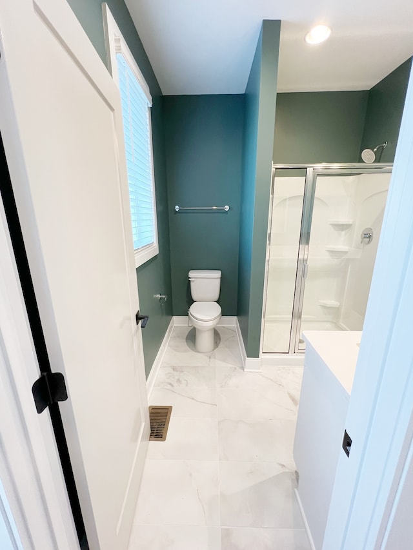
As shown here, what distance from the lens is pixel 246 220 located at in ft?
6.90

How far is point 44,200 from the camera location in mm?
492

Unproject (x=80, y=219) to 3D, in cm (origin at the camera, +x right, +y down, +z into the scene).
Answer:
(-36, -16, 64)

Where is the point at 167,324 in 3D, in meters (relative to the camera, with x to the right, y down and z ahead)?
(-0.45, 0.57, 2.58)

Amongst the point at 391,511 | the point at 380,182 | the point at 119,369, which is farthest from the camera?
the point at 380,182

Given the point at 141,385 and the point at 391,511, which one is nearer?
the point at 391,511

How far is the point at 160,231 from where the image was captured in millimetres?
2262

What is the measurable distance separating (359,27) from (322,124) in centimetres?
89

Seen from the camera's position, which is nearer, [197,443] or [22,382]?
[22,382]

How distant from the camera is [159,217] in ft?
7.22

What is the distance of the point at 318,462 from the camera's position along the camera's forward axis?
0.89 meters

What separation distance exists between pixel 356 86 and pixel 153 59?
1986mm

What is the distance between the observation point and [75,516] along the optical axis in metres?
0.75

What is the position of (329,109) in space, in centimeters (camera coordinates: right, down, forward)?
(129, -174, 236)

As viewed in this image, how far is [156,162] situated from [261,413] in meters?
2.28

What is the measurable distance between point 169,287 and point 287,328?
1396mm

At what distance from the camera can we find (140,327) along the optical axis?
1.26m

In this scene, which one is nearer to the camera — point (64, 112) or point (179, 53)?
point (64, 112)

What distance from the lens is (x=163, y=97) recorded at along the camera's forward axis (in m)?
2.36

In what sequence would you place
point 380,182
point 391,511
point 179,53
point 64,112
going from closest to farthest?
point 391,511 < point 64,112 < point 179,53 < point 380,182

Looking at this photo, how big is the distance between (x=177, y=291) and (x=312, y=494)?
2183 millimetres

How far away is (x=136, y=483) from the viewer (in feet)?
3.66

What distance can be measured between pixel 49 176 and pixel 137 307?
793mm
